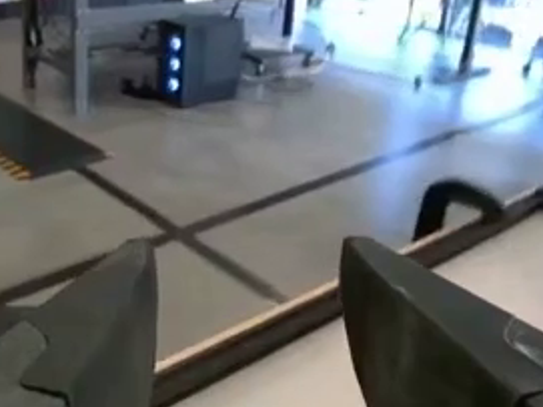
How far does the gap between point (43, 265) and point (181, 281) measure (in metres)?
0.470

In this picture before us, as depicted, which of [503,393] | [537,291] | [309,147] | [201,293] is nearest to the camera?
[503,393]

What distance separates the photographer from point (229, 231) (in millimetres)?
2509

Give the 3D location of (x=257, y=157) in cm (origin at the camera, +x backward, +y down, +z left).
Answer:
(-317.3, -22.6, 7.7)

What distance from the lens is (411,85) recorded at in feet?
14.981

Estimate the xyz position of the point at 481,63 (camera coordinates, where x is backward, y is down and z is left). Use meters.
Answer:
(-5.274, -1.111, -1.632)

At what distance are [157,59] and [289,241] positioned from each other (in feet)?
5.573

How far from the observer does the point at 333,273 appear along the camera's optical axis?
2.328 m

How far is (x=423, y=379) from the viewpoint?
0.080 m

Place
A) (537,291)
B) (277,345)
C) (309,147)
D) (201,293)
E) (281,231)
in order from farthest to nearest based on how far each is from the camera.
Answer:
(309,147)
(281,231)
(201,293)
(537,291)
(277,345)

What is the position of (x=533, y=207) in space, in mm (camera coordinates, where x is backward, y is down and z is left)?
(-877, 3, -330)

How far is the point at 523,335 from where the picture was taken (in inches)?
2.99

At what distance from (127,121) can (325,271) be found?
1.597 m

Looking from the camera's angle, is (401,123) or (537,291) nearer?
(537,291)

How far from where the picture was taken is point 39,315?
0.074 metres

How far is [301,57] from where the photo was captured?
4.475 m

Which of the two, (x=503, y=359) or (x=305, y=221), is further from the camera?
(x=305, y=221)

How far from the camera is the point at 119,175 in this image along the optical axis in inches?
111.32

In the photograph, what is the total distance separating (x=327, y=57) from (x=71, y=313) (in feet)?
16.057

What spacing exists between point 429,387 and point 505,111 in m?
4.475

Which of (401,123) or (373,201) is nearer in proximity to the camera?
(373,201)

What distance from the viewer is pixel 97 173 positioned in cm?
279.9

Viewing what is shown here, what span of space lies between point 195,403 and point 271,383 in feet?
0.214
